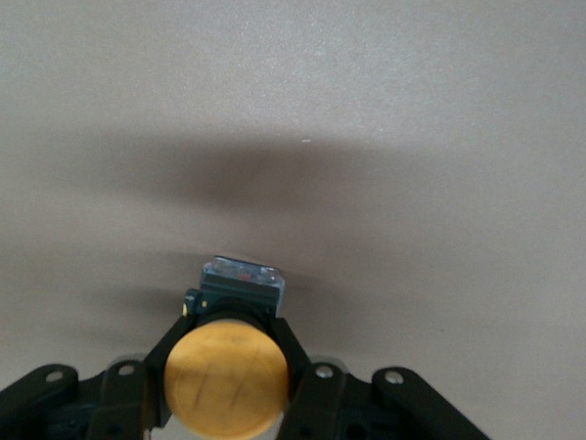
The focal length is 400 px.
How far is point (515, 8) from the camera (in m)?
0.16
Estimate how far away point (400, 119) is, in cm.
17.3
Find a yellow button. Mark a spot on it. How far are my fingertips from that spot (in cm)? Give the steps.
Where the fingertips would meet: pixel (235, 340), depth ≈ 16.4 cm
Yellow button: pixel (225, 376), depth ≈ 11.8 cm
Forward = object depth − fingertip depth = 11.8 − 16.4 = -4.6 cm
Right of the fingertips ≈ 0.0 cm
Down from the fingertips ≈ -0.6 cm
Distance = √(forward² + right² + down²) = √((-4.6)² + 0.0² + (-0.6)²) = 4.6 cm
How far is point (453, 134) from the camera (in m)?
0.17
